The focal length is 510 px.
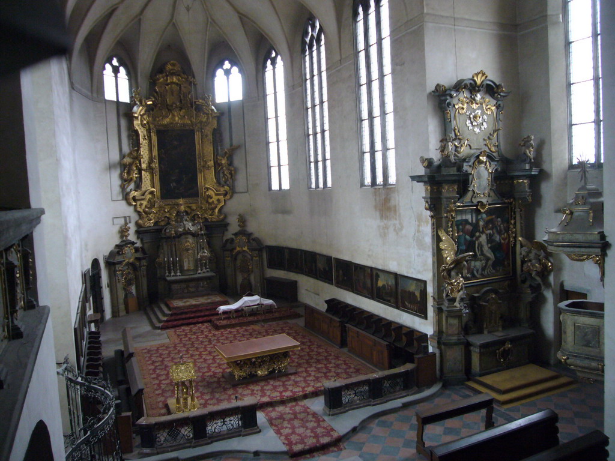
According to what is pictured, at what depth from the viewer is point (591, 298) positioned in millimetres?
11555

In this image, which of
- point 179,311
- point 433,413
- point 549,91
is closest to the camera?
point 433,413

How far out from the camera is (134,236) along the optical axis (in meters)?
19.7

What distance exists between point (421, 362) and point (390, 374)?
897 mm

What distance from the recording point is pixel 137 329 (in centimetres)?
1667

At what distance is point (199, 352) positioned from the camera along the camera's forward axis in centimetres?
1423

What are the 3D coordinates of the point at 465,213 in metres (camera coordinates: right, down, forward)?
(3.72, -0.40, 11.91)

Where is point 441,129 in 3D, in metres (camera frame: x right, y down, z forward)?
(3.13, -2.34, 11.80)

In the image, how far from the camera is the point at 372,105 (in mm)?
13984

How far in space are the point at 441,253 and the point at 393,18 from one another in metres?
5.96

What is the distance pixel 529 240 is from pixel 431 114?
4155mm

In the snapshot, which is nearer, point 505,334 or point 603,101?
point 603,101

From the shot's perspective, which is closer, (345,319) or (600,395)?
(600,395)

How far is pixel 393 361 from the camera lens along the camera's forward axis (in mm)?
12828

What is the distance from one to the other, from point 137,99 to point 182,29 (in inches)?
127

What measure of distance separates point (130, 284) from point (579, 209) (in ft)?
53.7

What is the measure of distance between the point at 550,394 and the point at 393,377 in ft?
11.1

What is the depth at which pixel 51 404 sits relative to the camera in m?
3.92

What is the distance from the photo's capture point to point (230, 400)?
36.1 ft

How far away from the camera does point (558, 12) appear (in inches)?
473

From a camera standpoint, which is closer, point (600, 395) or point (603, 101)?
point (603, 101)

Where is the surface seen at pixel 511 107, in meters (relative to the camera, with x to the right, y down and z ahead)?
(5.14, -3.10, 12.77)

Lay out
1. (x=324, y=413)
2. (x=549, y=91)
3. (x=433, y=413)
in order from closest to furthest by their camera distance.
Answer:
(x=433, y=413)
(x=324, y=413)
(x=549, y=91)
